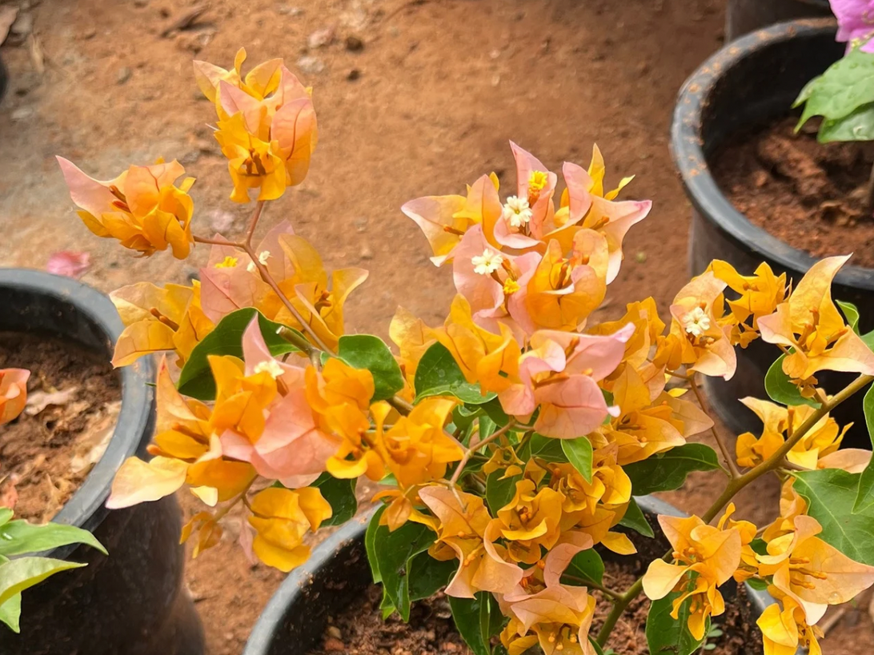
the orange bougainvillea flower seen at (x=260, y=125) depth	62.0 cm
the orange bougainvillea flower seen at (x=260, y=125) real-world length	5.4 cm
